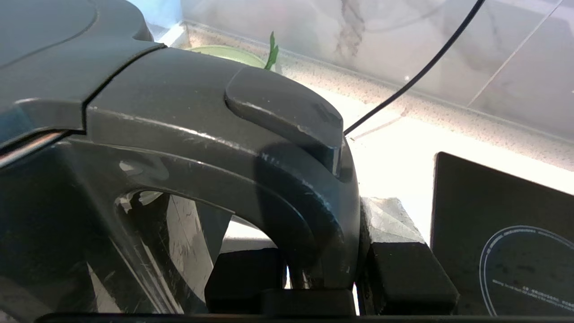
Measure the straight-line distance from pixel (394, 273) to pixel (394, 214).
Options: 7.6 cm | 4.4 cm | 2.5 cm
2.5 cm
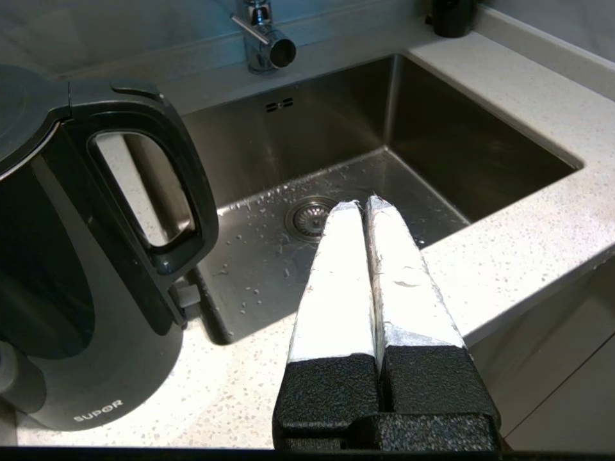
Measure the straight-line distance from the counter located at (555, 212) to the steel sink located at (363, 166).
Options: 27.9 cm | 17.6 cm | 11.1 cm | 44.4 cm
44.4 cm
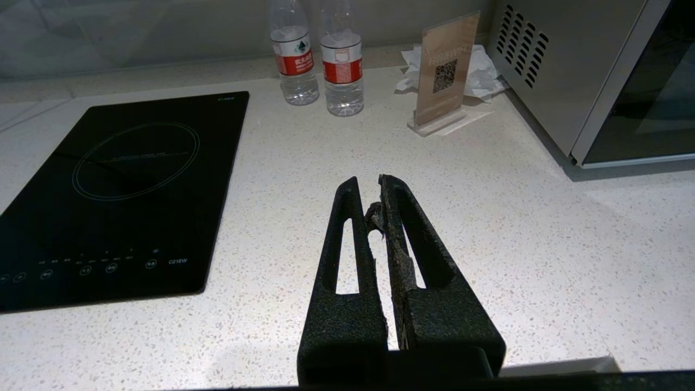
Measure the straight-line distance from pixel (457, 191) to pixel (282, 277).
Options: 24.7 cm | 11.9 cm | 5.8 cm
24.7 cm
